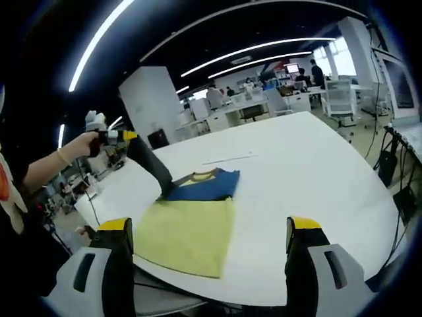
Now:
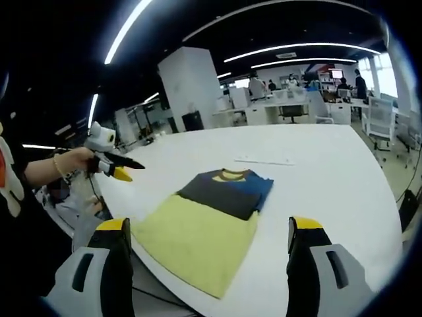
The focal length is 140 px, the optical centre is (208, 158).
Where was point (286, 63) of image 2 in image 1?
[242, 68]
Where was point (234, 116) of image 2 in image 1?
[197, 127]
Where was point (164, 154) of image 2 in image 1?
[137, 173]
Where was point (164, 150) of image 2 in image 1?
[136, 169]
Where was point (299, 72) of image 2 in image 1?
[255, 74]
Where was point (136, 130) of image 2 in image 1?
[105, 158]
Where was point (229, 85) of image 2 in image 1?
[189, 99]
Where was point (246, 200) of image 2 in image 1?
[219, 191]
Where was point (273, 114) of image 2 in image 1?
[234, 119]
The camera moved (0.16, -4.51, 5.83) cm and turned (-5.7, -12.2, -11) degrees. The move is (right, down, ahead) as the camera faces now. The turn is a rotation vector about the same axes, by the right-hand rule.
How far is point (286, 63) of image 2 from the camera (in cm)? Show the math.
Match in image 1: (242, 68)
Lens distortion: too large to triangulate
Depth ≈ 426.9 cm
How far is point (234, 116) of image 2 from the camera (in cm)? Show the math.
Match in image 1: (197, 127)
Lens distortion: small
Corrected for the turn = (197, 127) rotated by (5.7, 12.2, 11) degrees = (235, 113)
Shift in y = 113 - 116 = -3 px, too small to triangulate
Depth ≈ 379.7 cm
